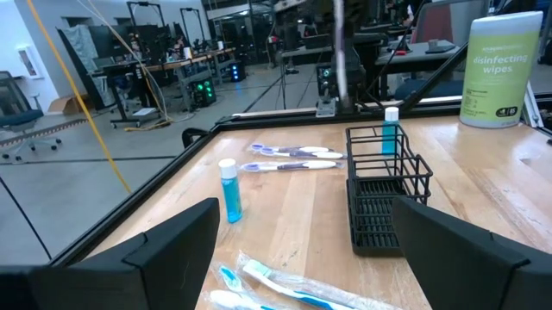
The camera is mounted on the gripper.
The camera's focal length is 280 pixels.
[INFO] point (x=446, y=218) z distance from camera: 8cm.
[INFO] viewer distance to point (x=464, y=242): 7cm.
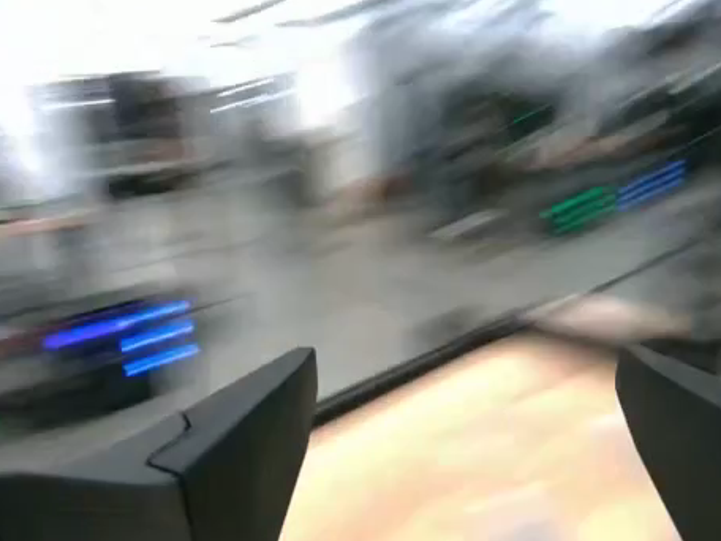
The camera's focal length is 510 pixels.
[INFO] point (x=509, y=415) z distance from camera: 55cm.
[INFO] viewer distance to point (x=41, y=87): 330cm.
